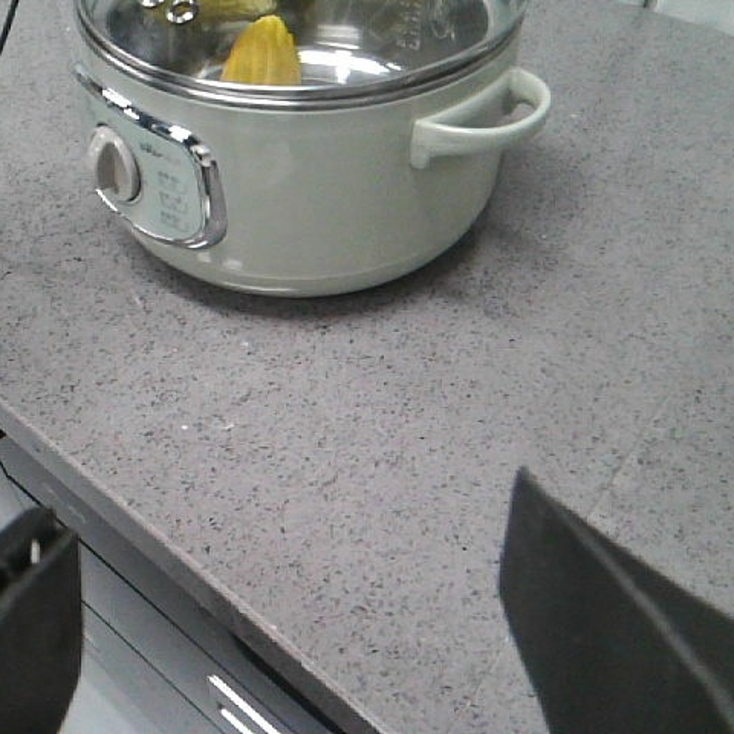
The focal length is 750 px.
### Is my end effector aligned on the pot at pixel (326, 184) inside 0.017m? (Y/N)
N.

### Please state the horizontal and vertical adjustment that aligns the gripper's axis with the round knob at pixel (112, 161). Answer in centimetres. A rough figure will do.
left 9 / up 3

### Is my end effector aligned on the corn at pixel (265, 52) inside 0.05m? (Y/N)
N.

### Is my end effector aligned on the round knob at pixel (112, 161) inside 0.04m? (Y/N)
N.

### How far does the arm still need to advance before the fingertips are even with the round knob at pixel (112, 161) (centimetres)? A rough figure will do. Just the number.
29

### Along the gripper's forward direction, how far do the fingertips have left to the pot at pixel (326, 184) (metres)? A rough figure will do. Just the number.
0.26

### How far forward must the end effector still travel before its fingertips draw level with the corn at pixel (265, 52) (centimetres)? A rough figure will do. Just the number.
38

